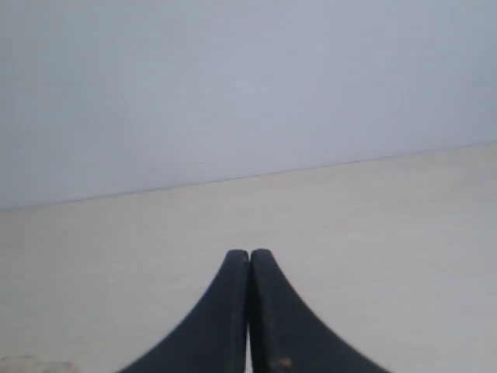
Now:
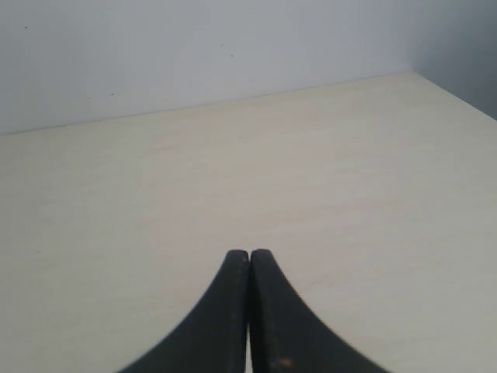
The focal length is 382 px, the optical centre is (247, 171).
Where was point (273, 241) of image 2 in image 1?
out of view
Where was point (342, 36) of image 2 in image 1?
[437, 115]
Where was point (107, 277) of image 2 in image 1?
out of view
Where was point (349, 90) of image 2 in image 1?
[442, 168]
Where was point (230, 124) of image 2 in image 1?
[313, 212]
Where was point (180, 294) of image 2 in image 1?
out of view
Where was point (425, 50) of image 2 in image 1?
out of view
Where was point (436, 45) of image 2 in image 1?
out of view
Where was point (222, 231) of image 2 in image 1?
out of view
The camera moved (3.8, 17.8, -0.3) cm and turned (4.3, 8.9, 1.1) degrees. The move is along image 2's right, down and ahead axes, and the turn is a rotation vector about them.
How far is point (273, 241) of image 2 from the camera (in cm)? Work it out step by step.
Match in image 1: out of view, so can't triangulate
Estimated depth ≈ 37.7 cm
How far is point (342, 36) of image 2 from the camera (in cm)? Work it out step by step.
Match in image 1: (437, 115)
Lens distortion: small
Without the rotation = (437, 115) rotated by (-4.3, -8.9, -1.1) degrees = (366, 144)
Shift in y = 144 - 36 = 108 px
Pixels from centre = 144 - 171 = -27 px
Depth = (focal length · move down - pixels from centre · move ahead) / shift = (382 · 17.8 - (-27) · (-0.3)) / 108 = (6799.6 - 8.1) / 108 = 6791.5 / 108 = 62.9 cm
